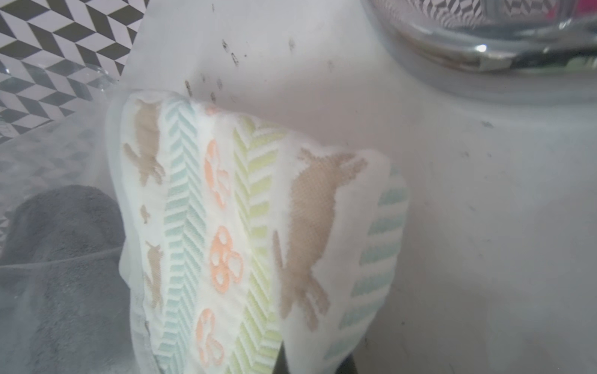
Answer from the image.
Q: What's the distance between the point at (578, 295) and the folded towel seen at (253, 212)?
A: About 10 centimeters
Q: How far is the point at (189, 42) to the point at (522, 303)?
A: About 25 centimeters
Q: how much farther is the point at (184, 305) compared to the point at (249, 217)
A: About 4 centimeters
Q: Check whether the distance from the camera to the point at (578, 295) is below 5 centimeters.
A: No
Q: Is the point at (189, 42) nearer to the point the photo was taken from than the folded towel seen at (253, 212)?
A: No
